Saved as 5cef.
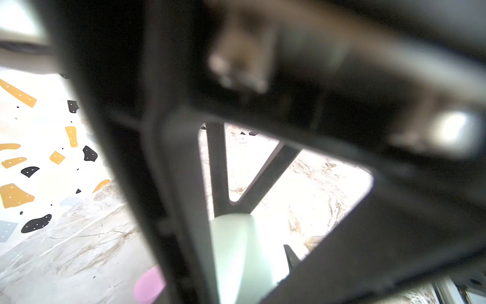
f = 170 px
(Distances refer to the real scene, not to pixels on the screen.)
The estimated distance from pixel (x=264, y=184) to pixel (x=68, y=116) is 54.1 centimeters.
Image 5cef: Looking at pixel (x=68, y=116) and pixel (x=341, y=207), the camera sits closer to pixel (x=341, y=207).
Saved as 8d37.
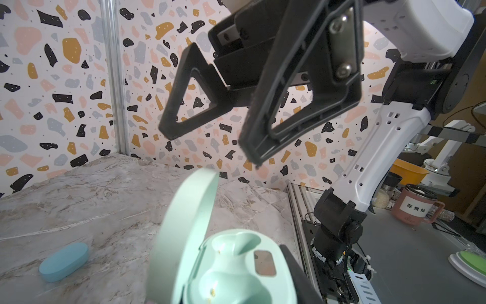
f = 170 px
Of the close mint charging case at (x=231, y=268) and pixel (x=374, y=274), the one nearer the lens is the close mint charging case at (x=231, y=268).
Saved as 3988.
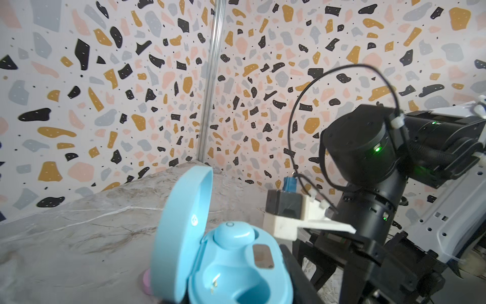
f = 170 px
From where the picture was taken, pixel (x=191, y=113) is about 77.9 centimeters away.
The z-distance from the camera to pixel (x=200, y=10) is 64.1 centimeters.
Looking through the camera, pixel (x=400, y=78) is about 55.3 centimeters away.
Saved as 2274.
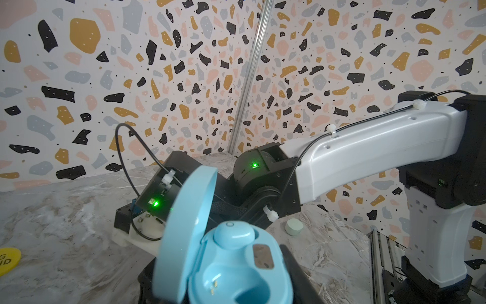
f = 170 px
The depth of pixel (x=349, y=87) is 65.0 centimeters.
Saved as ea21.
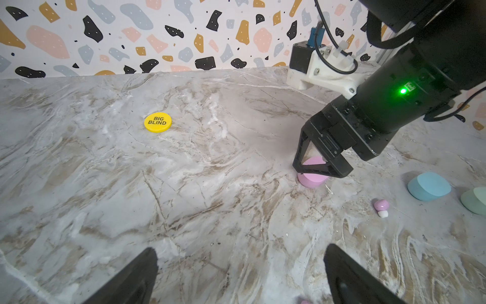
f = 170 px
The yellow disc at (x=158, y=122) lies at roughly 33.1 centimeters from the camera.
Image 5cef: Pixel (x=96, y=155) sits 47.7 centimeters from the camera.
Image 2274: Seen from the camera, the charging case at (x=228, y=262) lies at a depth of 6.6 centimeters.
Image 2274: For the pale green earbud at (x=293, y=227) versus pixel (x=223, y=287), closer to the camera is pixel (x=223, y=287).
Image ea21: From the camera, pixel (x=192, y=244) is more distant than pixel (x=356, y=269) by 14.7 centimeters.
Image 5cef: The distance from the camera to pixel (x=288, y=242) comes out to 30.5 centimeters.
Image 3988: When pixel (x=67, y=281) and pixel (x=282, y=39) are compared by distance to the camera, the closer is pixel (x=67, y=281).
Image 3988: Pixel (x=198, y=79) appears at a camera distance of 74.9 centimeters.
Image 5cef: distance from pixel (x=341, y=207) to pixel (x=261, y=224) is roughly 34.6 centimeters
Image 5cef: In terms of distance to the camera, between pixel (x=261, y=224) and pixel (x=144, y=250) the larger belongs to pixel (x=144, y=250).
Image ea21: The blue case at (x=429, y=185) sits 28.2 centimeters from the camera.
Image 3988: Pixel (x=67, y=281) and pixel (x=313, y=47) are 88.9 centimeters apart.
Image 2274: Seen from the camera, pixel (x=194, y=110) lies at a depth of 69.7 centimeters.
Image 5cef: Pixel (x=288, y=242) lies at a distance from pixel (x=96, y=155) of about 54.2 centimeters.
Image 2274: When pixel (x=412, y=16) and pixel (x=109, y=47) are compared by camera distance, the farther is pixel (x=412, y=16).
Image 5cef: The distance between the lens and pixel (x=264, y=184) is 10.3 centimeters.
